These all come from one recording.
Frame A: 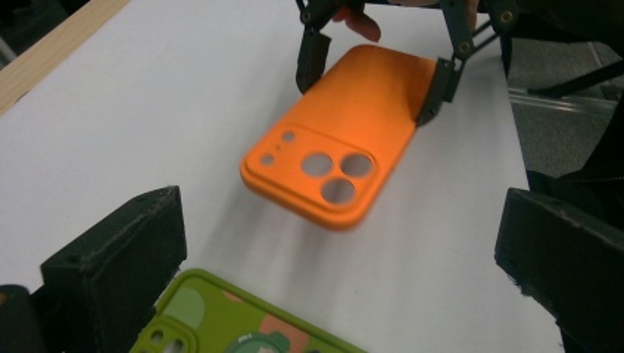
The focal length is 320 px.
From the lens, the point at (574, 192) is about 372 millimeters away.
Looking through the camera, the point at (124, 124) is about 310 millimeters away.
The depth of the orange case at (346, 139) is 181 millimeters.
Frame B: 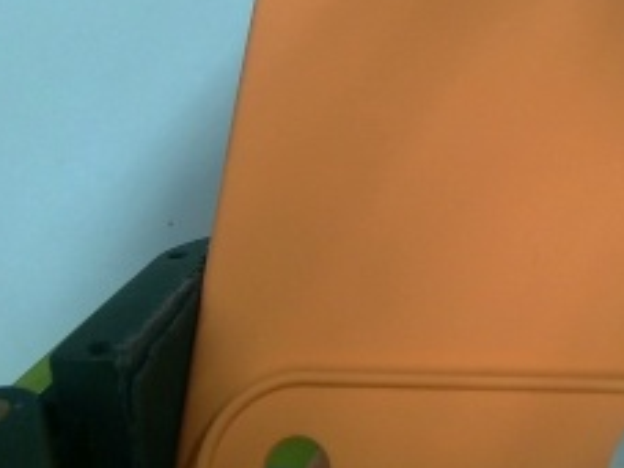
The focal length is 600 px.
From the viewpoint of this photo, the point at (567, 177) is 72 millimeters away.
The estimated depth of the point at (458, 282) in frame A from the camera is 224 millimeters.
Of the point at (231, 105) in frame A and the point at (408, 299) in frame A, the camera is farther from the point at (231, 105) in frame A.
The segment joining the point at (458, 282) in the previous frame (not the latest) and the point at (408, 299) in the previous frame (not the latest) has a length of 39 millimeters.
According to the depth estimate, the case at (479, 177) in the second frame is 74 millimeters from the camera.
